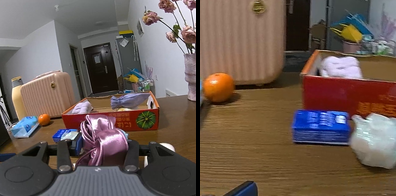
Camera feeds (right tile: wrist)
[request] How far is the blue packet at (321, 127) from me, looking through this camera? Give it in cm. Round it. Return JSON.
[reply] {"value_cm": 29}
